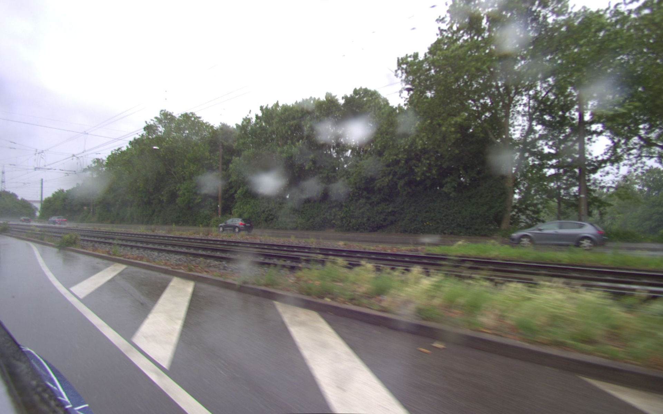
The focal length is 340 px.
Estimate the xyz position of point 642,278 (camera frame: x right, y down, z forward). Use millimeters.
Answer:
(7308, 1645, 7964)

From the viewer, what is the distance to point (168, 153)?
164 ft

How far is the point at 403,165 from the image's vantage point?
27528mm

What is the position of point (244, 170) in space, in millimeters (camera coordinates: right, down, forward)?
(-10054, -4290, 42599)

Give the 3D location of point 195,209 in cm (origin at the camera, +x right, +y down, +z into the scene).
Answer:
(-1897, 50, 4992)

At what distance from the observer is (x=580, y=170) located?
74.4 feet

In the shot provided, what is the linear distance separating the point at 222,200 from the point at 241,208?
4.86 metres

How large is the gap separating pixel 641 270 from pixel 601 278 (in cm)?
128

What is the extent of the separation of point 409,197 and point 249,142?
24920 mm

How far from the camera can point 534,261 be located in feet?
33.1

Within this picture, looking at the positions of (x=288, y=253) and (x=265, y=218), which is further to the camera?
(x=265, y=218)

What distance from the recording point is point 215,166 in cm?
4895

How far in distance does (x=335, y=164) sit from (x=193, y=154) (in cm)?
2880

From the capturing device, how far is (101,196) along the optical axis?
2903 inches

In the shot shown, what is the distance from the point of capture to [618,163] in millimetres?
23307

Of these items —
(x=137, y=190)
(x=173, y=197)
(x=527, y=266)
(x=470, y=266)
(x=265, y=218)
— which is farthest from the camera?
(x=137, y=190)

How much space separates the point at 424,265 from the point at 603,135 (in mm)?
24207

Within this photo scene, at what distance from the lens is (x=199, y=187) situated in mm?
49248

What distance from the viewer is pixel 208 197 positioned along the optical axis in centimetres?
4828

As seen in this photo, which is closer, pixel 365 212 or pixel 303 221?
pixel 365 212

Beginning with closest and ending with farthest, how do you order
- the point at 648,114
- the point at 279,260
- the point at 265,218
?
the point at 279,260 < the point at 648,114 < the point at 265,218

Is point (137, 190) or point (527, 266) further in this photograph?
point (137, 190)

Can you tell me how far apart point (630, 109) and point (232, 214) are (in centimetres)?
3876
